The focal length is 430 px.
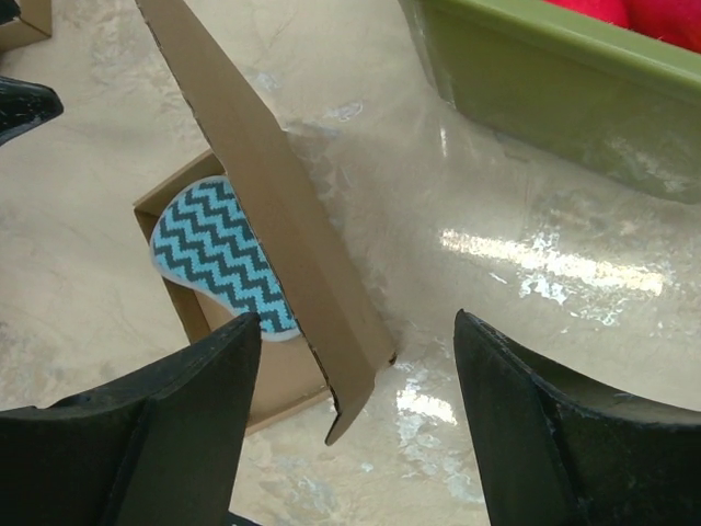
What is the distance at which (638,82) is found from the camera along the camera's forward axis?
0.465ft

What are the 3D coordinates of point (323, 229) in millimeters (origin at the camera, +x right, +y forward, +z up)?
(-24, 293, 27)

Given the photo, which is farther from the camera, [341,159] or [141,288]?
[141,288]

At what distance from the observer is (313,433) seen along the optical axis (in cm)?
32.6

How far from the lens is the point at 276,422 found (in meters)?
0.33

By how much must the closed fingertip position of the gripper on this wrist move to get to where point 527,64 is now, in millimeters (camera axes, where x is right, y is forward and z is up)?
(71, 26, 102)

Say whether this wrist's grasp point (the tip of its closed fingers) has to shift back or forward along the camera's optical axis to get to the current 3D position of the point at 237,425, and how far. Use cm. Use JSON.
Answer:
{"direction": "back", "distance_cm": 2.7}

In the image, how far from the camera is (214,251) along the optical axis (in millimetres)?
319

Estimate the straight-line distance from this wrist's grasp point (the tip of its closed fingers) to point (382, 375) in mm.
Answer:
177

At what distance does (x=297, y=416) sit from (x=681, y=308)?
10.76 inches

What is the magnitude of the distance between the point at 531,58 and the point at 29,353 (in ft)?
1.55

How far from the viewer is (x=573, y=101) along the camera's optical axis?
0.617ft

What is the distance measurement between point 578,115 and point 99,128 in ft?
1.31

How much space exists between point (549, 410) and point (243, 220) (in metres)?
0.28

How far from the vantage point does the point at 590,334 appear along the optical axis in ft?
0.92

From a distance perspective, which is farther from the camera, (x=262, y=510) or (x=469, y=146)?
(x=262, y=510)

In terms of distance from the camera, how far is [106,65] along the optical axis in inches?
15.65

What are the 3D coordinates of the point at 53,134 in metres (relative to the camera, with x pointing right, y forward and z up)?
(-0.294, 0.409, 0.130)

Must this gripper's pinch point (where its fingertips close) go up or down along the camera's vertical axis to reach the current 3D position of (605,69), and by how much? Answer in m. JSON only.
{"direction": "up", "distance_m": 0.086}

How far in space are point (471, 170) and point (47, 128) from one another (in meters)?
0.40

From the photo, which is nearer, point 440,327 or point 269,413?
point 440,327

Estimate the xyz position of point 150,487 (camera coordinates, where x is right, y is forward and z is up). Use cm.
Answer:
(-3.6, 7.3, -3.7)

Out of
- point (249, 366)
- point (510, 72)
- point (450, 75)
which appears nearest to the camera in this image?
point (249, 366)

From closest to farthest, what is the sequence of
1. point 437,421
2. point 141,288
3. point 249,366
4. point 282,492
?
1. point 249,366
2. point 437,421
3. point 282,492
4. point 141,288

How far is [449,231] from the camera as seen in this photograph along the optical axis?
1.013ft

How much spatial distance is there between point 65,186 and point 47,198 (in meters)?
0.02

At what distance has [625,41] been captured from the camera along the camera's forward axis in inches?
5.22
